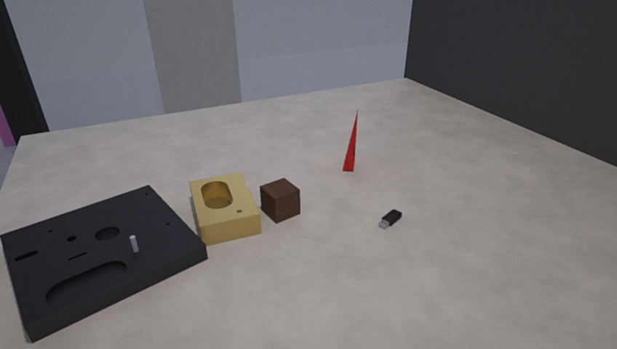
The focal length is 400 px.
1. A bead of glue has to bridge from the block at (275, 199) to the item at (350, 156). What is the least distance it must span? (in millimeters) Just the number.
142
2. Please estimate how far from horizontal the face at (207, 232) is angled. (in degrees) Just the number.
90
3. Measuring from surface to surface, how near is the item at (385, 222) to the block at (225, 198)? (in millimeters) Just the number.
173
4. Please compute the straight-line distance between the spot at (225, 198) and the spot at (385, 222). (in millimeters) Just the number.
260
